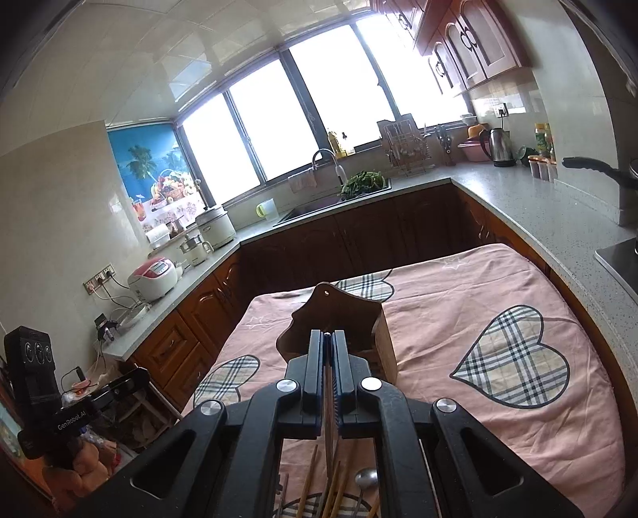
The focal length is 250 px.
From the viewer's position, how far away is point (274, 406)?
2.63 inches

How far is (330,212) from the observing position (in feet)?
4.590

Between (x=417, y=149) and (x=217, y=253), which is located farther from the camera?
(x=217, y=253)

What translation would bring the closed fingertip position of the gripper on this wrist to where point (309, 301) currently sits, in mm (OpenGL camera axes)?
(-23, -5, -230)

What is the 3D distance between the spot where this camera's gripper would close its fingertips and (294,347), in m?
0.236

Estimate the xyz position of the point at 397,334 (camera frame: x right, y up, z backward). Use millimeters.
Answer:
(141, -117, -446)

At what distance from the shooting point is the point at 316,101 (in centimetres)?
170.7

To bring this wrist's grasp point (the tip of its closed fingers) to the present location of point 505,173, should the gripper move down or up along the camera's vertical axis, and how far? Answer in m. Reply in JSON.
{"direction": "up", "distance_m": 0.528}

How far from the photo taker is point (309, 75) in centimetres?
159.0

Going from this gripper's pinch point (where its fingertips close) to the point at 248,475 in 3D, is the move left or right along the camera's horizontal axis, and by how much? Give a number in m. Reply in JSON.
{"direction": "left", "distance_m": 0.019}

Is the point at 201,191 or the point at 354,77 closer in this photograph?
the point at 354,77

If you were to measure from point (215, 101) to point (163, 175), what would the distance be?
897 millimetres

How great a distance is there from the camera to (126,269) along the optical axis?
1256mm

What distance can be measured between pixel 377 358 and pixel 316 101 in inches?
83.24

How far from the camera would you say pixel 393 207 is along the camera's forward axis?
1.300m

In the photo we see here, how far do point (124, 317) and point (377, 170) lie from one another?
198.8 centimetres

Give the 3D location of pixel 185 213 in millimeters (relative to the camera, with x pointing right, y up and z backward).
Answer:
(-1323, 573, -2023)

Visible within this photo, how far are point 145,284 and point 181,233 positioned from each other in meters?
0.756

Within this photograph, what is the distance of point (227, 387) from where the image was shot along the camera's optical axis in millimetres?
472

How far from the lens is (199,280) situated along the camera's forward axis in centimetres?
127.2

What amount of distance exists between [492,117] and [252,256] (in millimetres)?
2013

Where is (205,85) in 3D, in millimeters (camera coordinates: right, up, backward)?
(-1156, 1828, -1647)

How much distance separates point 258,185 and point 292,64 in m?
1.211

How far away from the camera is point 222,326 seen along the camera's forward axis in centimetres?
136.1

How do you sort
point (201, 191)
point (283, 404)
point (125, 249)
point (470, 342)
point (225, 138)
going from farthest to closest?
point (201, 191), point (225, 138), point (125, 249), point (470, 342), point (283, 404)

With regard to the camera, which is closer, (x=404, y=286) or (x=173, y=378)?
(x=404, y=286)

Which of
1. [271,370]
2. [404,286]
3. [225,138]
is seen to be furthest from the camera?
[225,138]
